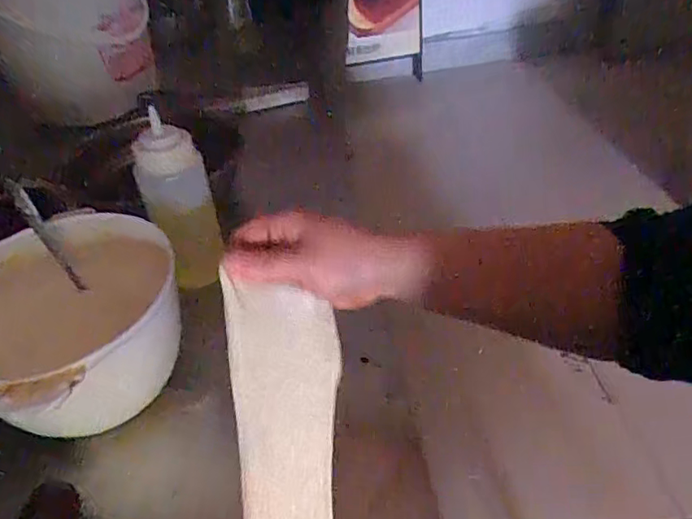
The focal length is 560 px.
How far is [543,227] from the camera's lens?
39.3 centimetres

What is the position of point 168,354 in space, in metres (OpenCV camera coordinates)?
(-0.151, 0.081, 0.474)

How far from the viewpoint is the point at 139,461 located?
0.446 metres

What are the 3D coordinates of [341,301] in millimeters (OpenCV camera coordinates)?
(-4, 31, 413)

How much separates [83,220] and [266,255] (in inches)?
8.91

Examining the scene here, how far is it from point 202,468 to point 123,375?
4.04 inches

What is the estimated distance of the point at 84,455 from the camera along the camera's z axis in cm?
42.6

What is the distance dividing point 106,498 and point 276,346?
188 millimetres

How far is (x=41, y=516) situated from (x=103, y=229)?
239mm

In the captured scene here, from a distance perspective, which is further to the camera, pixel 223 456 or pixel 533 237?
pixel 223 456

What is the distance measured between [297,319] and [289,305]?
0.42 inches

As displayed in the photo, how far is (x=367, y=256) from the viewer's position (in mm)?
386

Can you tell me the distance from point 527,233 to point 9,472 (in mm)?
399

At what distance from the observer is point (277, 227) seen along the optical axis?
38.6 centimetres

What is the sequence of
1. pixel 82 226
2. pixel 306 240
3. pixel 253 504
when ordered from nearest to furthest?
pixel 253 504 < pixel 306 240 < pixel 82 226

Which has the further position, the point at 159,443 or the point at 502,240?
the point at 159,443

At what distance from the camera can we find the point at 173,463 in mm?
458

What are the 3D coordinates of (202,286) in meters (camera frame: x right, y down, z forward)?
(-0.149, 0.028, 0.578)

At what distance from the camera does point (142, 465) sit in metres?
0.445

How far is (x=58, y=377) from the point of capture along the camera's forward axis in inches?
14.16

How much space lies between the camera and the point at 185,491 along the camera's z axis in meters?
0.447

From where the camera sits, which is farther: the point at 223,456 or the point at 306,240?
the point at 223,456

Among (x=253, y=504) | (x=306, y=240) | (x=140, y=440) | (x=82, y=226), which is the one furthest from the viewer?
(x=82, y=226)
